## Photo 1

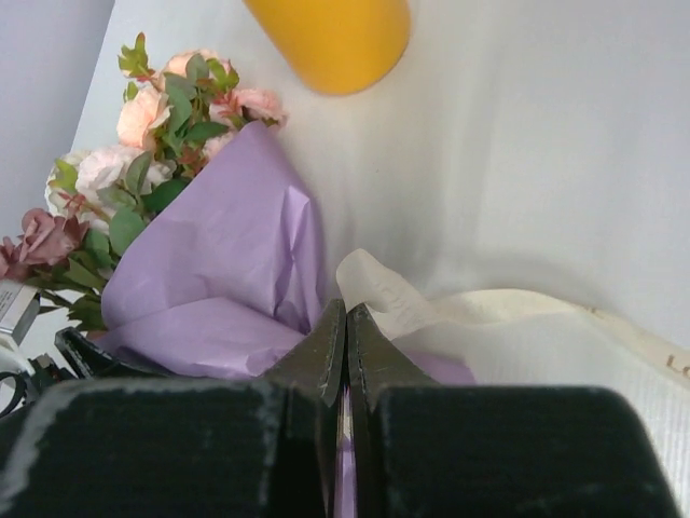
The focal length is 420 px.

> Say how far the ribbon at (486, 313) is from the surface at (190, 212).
The distance separating the ribbon at (486, 313) and the surface at (190, 212) is roughly 9.5 inches.
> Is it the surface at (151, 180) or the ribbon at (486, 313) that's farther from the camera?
Of the surface at (151, 180) and the ribbon at (486, 313), the more distant from the viewpoint is the surface at (151, 180).
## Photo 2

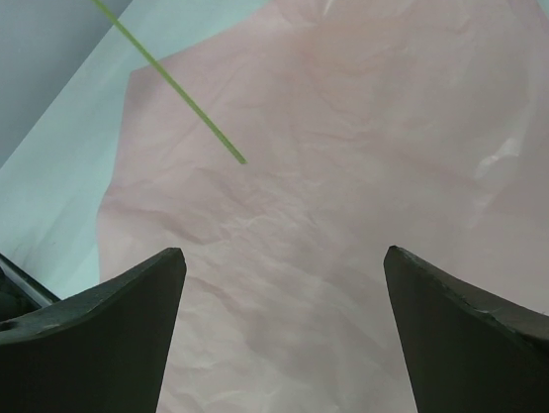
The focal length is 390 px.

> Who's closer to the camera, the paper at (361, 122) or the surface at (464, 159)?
Weighing the paper at (361, 122) against the surface at (464, 159) for camera distance, the nearer is the surface at (464, 159).
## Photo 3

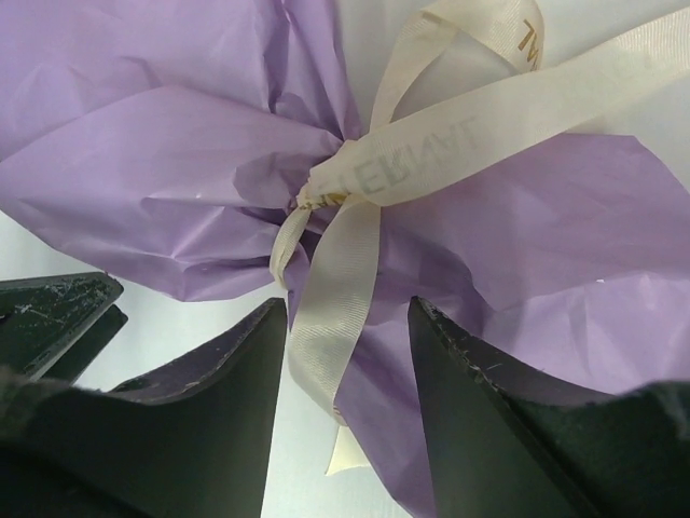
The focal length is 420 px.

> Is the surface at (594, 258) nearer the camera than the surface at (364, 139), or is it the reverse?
Of the surface at (594, 258) and the surface at (364, 139), nearest the camera position is the surface at (594, 258).
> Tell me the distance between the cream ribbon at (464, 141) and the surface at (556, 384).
From the cream ribbon at (464, 141) to the surface at (556, 384) it is 4.4 inches.
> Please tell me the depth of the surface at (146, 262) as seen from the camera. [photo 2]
Looking through the camera, the surface at (146, 262) is about 4.9 inches away.
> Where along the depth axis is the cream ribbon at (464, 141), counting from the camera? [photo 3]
The camera is separated from the cream ribbon at (464, 141) by 6.4 inches.
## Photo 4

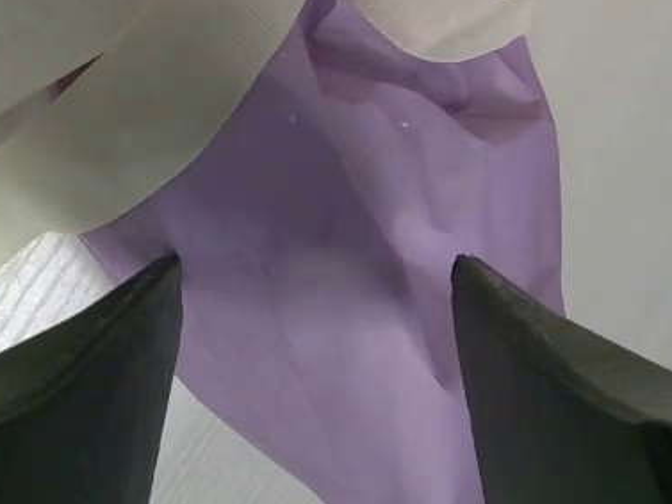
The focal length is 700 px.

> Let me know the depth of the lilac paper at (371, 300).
The estimated depth of the lilac paper at (371, 300) from the camera is 6.1 inches.
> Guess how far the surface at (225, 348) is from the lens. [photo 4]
The camera's distance to the surface at (225, 348) comes out to 6.4 inches.
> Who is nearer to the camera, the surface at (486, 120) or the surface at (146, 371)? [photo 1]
The surface at (486, 120) and the surface at (146, 371) differ in depth, and the closer of them is the surface at (146, 371).
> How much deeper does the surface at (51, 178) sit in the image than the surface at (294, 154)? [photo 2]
Subtracting the depth of the surface at (294, 154) from that of the surface at (51, 178) gives 6.1 inches.
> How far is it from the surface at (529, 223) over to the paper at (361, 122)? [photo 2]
A straight line from the surface at (529, 223) to the paper at (361, 122) would be 7.5 inches long.
